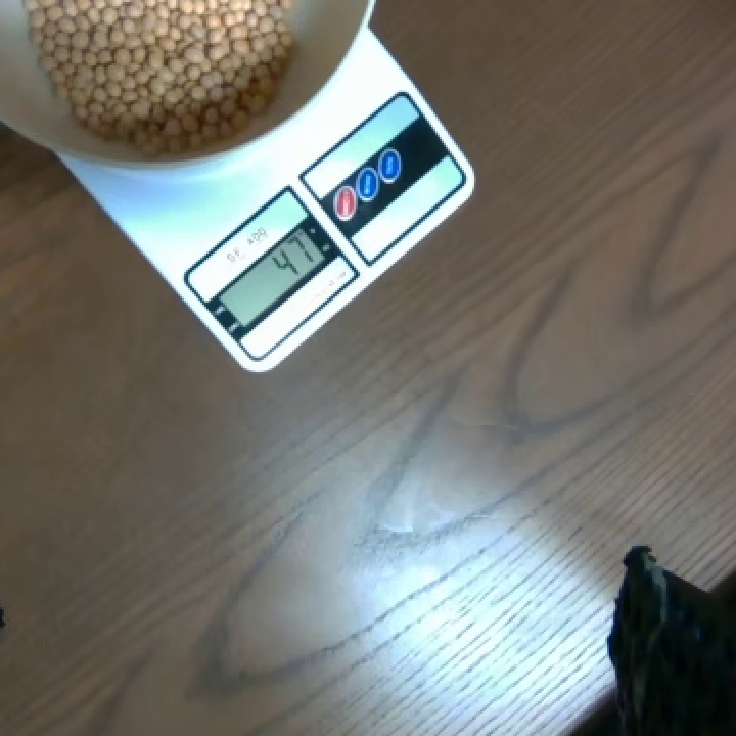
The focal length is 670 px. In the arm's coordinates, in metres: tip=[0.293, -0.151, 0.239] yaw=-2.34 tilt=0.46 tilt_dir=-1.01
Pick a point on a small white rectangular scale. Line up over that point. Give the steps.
Small white rectangular scale: pixel (131, 195)
Where the gripper would land: (251, 430)
Gap right in the picture ~ -0.056 m
Gap up in the picture ~ 0.111 m
Picture right, in the arm's axes = (cos(yaw), sin(yaw)) = (cos(-2.34), sin(-2.34)) = (-0.696, -0.718)
Picture up, in the arm's axes = (-sin(yaw), cos(yaw)) = (0.718, -0.696)
Move = gap right * picture right + gap up * picture up = -0.056 * (-0.696, -0.718) + 0.111 * (0.718, -0.696) = (0.119, -0.037) m
New position = tip + move = (0.293, -0.151) + (0.119, -0.037) = (0.412, -0.188) m
Length of the move = sqrt(0.119**2 + (-0.037)**2) = 0.125 m
Lined up before the move (within 0.02 m)? 0.125 >= 0.02, so no
